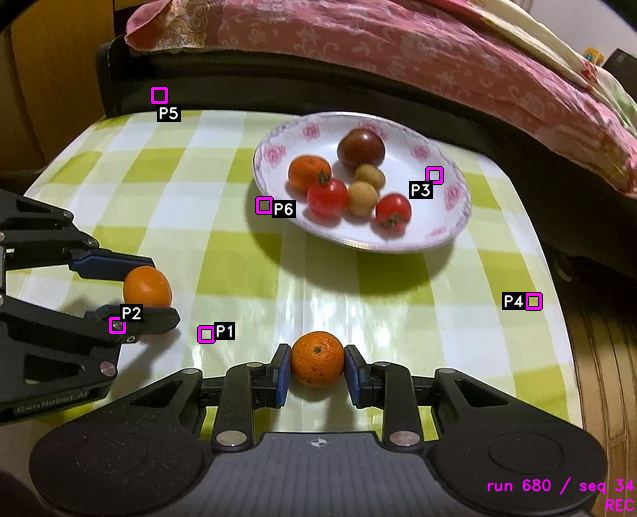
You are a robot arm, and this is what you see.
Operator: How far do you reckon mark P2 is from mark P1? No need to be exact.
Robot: The 3D distance between mark P2 and mark P1 comes to 6 cm.
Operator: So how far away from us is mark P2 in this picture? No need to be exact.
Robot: Along the camera's viewing axis, mark P2 is 11 cm out.
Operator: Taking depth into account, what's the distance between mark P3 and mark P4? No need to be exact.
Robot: A straight line from mark P3 to mark P4 would be 15 cm long.
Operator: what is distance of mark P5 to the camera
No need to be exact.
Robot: The z-distance from the camera to mark P5 is 28 cm.
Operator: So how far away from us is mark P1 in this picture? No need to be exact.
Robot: Mark P1 lies at roughly 17 cm from the camera.
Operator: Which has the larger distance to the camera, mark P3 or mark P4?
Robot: In this photo, of mark P3 and mark P4, the more distant one is mark P3.
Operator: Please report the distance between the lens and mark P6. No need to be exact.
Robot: Seen from the camera, mark P6 lies at a depth of 23 cm.
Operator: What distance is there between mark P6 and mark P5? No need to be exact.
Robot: Mark P6 and mark P5 sit about 24 cm from each other.
